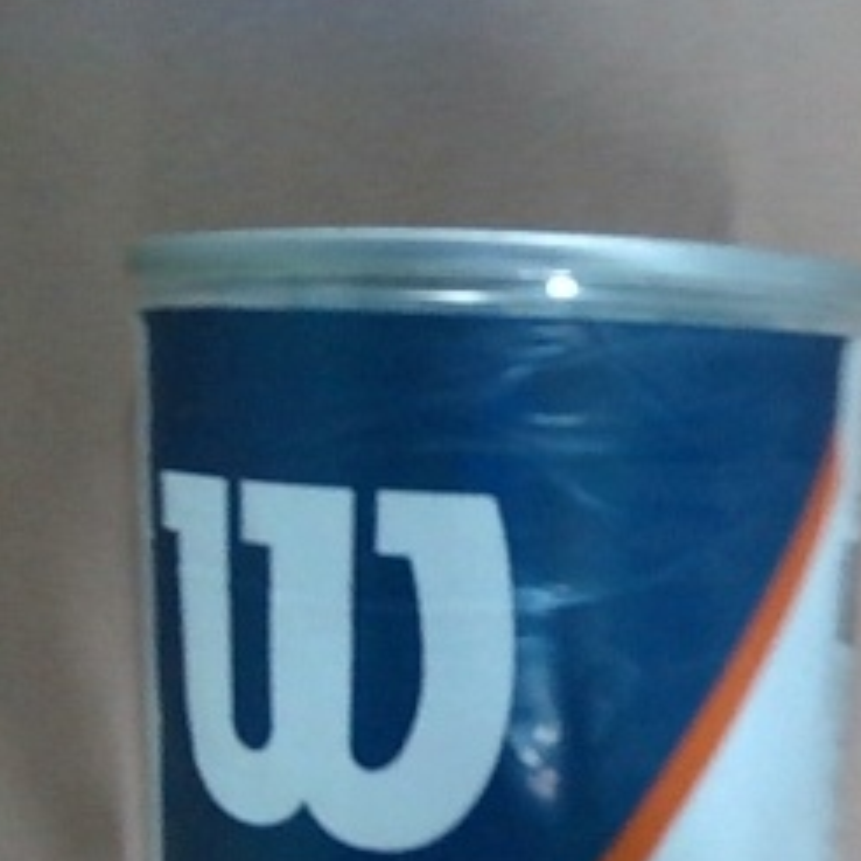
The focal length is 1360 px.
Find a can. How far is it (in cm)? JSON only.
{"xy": [509, 498], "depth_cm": 10.9}
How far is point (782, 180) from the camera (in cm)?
18.4
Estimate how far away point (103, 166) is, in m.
0.167
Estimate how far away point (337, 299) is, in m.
0.108
